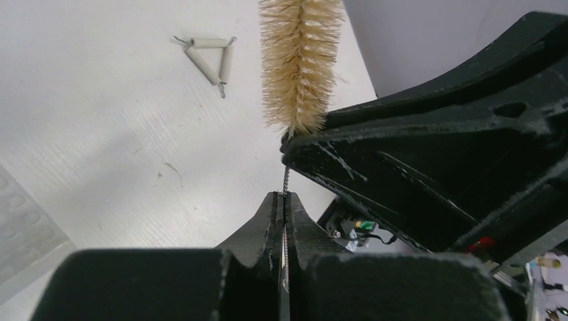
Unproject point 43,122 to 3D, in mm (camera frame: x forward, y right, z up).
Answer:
(259, -222, 37)

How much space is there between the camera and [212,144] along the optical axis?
38.0 centimetres

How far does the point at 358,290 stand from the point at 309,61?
0.091 metres

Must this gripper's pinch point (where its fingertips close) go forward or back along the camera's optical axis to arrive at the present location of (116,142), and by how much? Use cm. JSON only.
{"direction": "forward", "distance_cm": 15.1}

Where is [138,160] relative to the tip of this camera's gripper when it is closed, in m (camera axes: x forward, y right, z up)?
(0.166, -0.162, 0.021)

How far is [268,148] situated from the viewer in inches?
17.56

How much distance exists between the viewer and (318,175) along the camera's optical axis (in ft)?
0.397

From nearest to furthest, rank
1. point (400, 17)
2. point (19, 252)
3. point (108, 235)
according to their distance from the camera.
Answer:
point (19, 252) → point (108, 235) → point (400, 17)

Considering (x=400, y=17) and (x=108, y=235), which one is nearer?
(x=108, y=235)

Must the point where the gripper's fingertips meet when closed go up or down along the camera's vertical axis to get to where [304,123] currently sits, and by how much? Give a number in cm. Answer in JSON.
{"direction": "up", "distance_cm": 3.4}

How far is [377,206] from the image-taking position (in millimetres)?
127

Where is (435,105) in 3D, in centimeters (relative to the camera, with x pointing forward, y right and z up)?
(12.7, 6.4, 2.5)

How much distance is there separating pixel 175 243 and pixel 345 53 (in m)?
0.481

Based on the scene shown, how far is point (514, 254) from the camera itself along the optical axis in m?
0.119

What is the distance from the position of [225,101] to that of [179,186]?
13.0 cm

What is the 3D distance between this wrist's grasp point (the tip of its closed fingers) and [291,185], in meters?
0.328

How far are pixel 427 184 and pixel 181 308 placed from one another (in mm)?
114

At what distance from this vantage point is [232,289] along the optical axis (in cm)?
3.6

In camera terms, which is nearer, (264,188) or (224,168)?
(224,168)

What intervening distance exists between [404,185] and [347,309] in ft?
0.336

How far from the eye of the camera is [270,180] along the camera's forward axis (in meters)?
0.449

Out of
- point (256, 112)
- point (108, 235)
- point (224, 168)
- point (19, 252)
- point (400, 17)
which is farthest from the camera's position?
point (400, 17)

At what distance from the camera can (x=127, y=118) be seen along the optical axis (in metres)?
0.309

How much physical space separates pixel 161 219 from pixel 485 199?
315 millimetres

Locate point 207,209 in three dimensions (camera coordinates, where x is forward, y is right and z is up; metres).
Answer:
(0.372, -0.103, -0.059)

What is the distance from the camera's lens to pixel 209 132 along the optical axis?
37.7 cm

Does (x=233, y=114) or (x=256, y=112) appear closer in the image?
(x=233, y=114)
